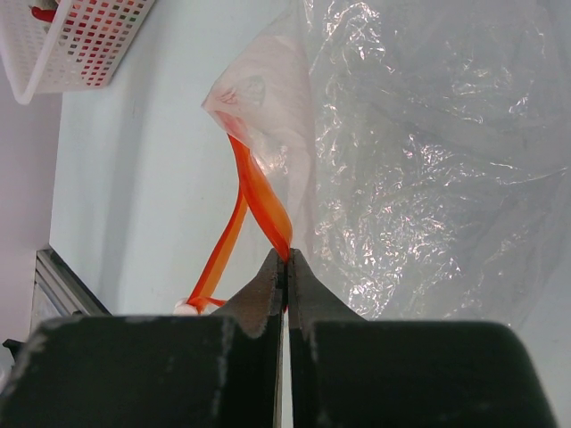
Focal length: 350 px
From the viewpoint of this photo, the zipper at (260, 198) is 0.100 metres away.
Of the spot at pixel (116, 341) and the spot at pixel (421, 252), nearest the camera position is the spot at pixel (116, 341).
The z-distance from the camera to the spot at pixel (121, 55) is 0.473 metres.
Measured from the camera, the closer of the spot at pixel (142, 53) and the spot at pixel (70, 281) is the spot at pixel (142, 53).
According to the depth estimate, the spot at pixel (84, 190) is 0.582 metres from the camera.
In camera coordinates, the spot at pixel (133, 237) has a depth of 0.491 metres.
